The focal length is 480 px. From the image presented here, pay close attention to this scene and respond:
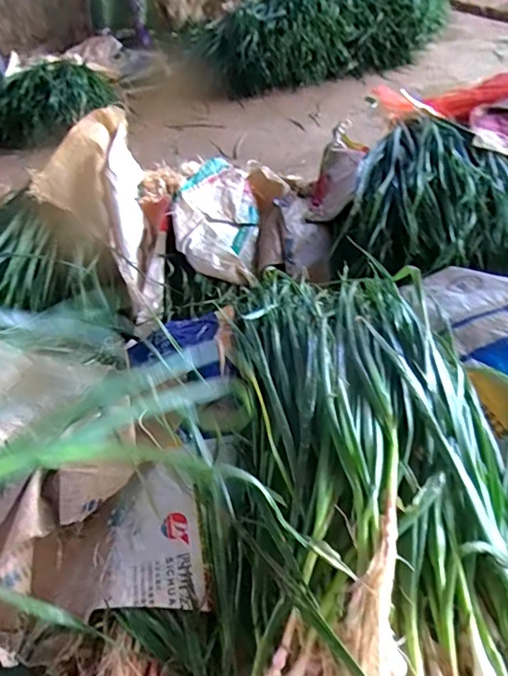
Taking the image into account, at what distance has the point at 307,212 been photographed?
1.259 metres

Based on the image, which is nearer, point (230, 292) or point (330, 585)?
point (330, 585)

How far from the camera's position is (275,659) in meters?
0.447

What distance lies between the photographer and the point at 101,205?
1.148 m

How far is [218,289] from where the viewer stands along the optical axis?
1.120 metres

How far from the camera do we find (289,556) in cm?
49.1

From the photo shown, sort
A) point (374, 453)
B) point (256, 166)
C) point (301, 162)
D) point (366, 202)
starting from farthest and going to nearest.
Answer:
point (301, 162)
point (256, 166)
point (366, 202)
point (374, 453)

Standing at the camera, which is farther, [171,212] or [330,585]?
[171,212]

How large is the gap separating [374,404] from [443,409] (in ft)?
0.264

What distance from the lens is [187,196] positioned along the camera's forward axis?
4.024 feet

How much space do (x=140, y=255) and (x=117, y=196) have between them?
0.144m

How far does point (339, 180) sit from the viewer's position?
128.2cm

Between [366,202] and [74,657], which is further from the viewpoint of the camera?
[366,202]

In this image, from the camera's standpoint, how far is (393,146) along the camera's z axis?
44.68 inches

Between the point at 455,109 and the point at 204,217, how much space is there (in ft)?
2.438

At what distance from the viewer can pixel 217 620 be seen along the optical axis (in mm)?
519

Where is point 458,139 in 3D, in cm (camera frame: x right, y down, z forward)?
(44.3, -43.2, 104.8)

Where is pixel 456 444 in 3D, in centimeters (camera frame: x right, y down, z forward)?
(22.6, 11.9, 53.8)

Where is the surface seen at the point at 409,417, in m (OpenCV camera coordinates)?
(0.181, 0.093, 0.565)

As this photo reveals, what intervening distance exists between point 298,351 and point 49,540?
0.409 meters

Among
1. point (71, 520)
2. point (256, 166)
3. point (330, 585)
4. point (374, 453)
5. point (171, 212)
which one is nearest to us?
point (330, 585)

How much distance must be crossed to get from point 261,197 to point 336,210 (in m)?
0.215

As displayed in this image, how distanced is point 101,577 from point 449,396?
458 millimetres
